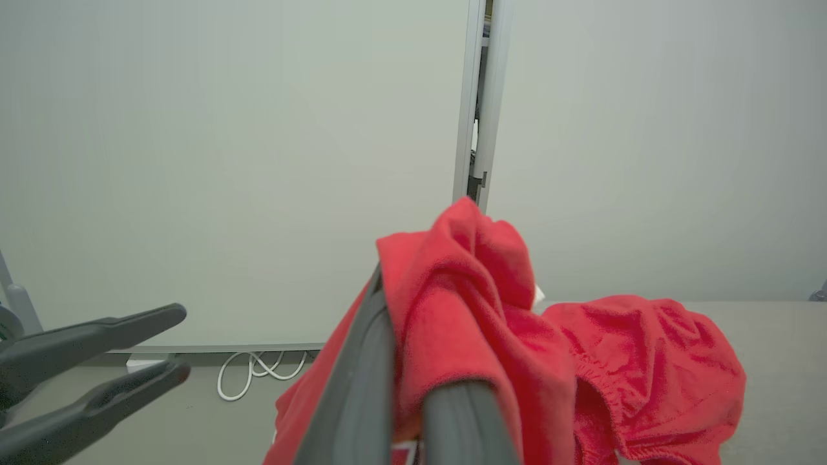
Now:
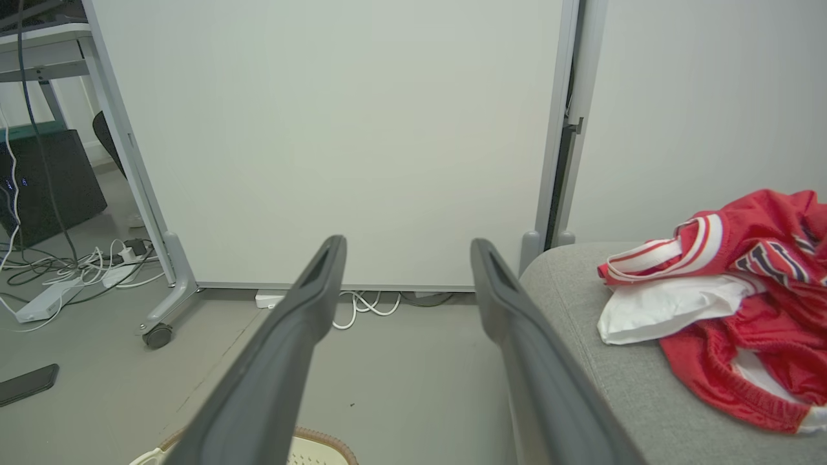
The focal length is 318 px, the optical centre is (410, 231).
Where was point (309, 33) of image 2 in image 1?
[194, 66]
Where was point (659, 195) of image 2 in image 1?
[560, 247]
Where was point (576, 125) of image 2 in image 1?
[481, 179]
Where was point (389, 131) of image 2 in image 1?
[287, 177]
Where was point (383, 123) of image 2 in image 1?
[281, 168]
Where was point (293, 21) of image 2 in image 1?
[175, 52]
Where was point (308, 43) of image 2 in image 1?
[193, 77]
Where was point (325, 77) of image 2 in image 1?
[213, 115]
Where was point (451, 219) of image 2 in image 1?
[359, 271]
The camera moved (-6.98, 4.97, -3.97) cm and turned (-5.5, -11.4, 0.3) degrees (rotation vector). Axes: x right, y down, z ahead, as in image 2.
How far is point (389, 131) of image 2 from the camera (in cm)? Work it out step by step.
Match in image 1: (287, 177)
Lens distortion: small
With the camera's turn undone = (287, 177) rotated by (5.5, 11.4, -0.3) degrees = (353, 149)
Disparity in x = 353 - 389 = -36 px
Pixels from centre = 353 - 410 = -57 px
Depth = (focal length * move right - pixels from centre * move ahead) / disparity = (318 * (-6.98) - (-57) * (-3.97)) / (-36) = (-2219.64 - 226.29) / (-36) = -2445.93 / (-36) = 67.9 cm
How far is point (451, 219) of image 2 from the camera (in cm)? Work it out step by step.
Match in image 1: (359, 271)
Lens distortion: small
With the camera's turn undone = (359, 271) rotated by (5.5, 11.4, -0.3) degrees = (423, 240)
Disparity in x = 423 - 451 = -28 px
Pixels from centre = 423 - 410 = 13 px
Depth = (focal length * move right - pixels from centre * move ahead) / disparity = (318 * (-6.98) - 13 * (-3.97)) / (-28) = (-2219.64 - (-51.61)) / (-28) = -2168.03 / (-28) = 77.4 cm
